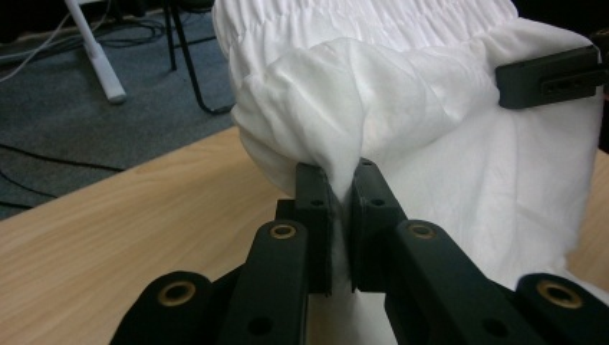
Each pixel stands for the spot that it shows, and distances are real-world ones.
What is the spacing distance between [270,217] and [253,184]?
0.148ft

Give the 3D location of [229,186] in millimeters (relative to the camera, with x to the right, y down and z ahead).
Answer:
(-78, 14, 322)

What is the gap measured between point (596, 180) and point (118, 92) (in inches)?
61.34

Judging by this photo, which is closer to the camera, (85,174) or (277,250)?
(277,250)

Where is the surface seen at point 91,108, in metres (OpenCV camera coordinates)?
(-0.921, -0.277, 1.335)

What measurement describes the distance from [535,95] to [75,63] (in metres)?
1.943

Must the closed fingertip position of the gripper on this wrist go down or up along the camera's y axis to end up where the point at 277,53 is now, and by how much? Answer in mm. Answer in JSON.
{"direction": "up", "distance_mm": 57}

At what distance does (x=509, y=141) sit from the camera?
17.6cm

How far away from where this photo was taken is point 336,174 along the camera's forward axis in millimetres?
96

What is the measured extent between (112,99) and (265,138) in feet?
4.929

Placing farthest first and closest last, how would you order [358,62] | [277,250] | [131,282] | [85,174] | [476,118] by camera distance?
[85,174]
[131,282]
[476,118]
[358,62]
[277,250]

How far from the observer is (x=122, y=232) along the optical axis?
282 mm

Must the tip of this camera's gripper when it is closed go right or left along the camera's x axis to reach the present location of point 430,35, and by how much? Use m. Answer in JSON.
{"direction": "right", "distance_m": 0.057}

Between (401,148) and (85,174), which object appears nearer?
(401,148)

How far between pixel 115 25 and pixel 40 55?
1.375 feet

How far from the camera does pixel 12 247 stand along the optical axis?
267 millimetres

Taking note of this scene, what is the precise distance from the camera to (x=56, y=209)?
293mm

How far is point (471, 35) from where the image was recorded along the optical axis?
6.68 inches

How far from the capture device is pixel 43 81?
1.445m

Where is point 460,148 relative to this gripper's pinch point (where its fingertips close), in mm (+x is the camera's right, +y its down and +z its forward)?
(71, -20, 48)

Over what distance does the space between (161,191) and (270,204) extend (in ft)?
0.365

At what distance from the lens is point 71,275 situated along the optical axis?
254mm

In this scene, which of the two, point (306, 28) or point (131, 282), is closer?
point (306, 28)

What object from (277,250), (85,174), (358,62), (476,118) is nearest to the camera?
(277,250)

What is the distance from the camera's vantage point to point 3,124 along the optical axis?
1250mm

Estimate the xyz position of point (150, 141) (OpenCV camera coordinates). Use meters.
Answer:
(-0.608, -0.123, 1.222)

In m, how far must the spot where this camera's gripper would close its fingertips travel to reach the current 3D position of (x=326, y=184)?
0.021
